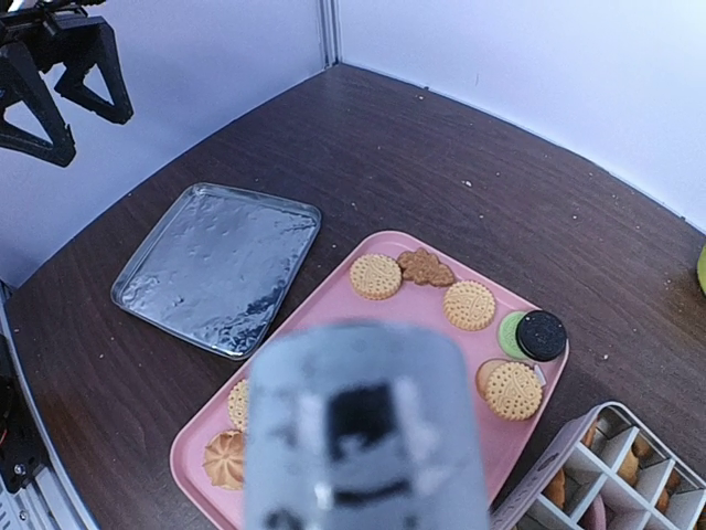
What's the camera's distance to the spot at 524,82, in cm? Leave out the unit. 48.2
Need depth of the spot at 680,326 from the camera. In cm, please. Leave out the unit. 30.1
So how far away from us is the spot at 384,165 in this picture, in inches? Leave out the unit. 18.0
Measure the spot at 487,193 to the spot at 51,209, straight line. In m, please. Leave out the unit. 0.573
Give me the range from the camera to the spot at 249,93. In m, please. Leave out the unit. 0.593
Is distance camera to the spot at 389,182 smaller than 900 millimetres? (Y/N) Y
